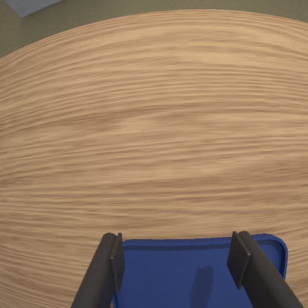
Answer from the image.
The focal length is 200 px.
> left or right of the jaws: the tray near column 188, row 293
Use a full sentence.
Measured against the claw, the tray near column 188, row 293 lies right.
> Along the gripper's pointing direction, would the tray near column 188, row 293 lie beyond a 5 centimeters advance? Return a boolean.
false
